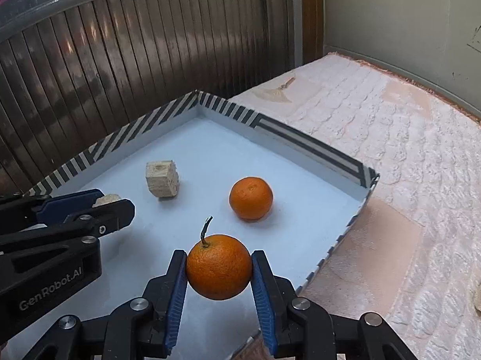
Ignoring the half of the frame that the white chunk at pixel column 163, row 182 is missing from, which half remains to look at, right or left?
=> Left.
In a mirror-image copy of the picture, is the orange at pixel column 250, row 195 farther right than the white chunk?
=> No.
